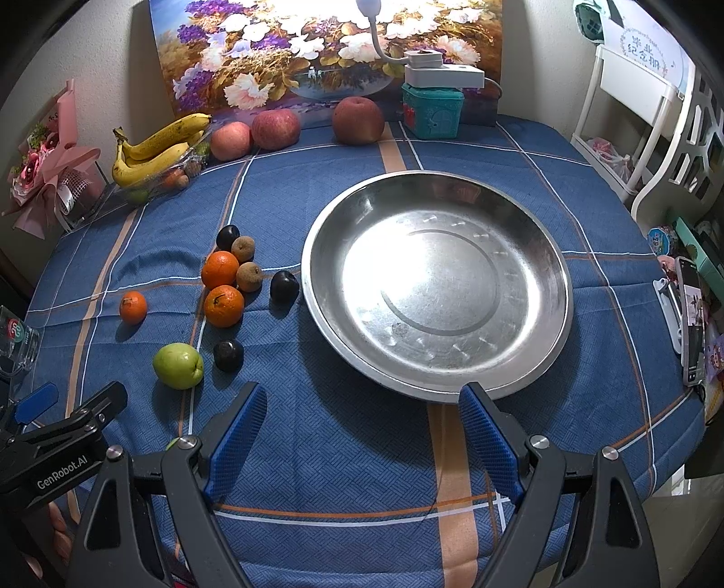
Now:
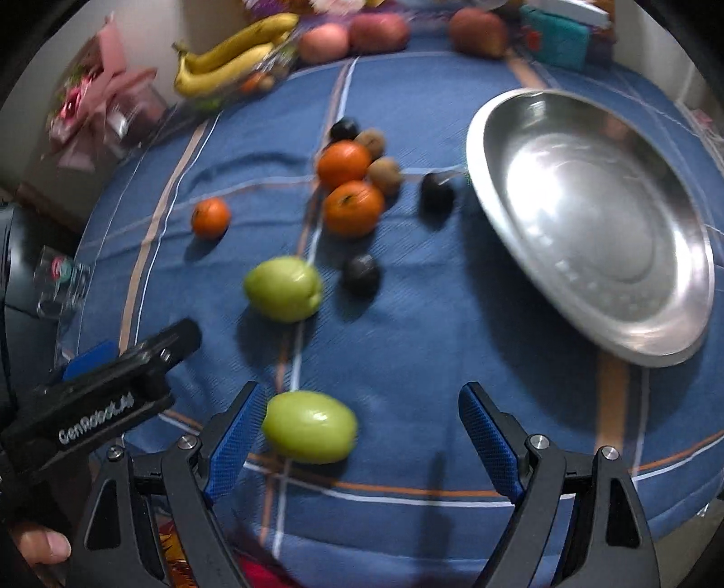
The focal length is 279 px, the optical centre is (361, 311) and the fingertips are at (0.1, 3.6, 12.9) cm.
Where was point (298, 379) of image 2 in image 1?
[191, 430]
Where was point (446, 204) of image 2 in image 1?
[290, 296]
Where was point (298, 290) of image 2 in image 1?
[185, 365]
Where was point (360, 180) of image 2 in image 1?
[229, 282]
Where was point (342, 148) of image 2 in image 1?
[217, 257]
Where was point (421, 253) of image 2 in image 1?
[271, 336]
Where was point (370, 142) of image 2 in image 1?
[240, 249]
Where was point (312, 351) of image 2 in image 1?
[200, 410]
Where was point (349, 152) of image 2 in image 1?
[221, 260]
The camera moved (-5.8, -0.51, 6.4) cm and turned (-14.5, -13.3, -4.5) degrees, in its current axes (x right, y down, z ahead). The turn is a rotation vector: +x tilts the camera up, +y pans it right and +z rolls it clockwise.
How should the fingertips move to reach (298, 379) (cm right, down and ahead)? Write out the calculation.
In image 1: (191, 430)
Lens distortion: too large to triangulate
Depth ~ 16.6 cm
Right of the camera ~ -3.9 cm
Down from the camera ~ 4.2 cm
From the fingertips = (right, down, depth) - fingertips = (-3.9, 4.2, 16.6) - (0.1, 3.6, 12.9) = (-4.0, 0.6, 3.7) cm
Between the fingers? no
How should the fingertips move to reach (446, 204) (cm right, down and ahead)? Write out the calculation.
In image 1: (290, 296)
Lens distortion: too large to triangulate
Depth ~ 16.1 cm
Right of the camera ~ 5.4 cm
Down from the camera ~ -6.7 cm
From the fingertips = (right, down, depth) - fingertips = (5.4, -6.7, 16.1) - (0.1, 3.6, 12.9) = (5.3, -10.3, 3.2) cm
Between the fingers? no
